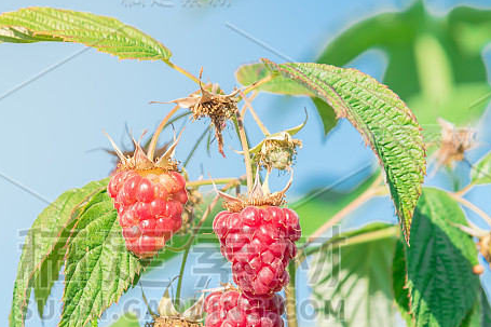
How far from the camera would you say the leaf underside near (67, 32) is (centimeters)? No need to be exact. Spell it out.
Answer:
twenty-three centimetres
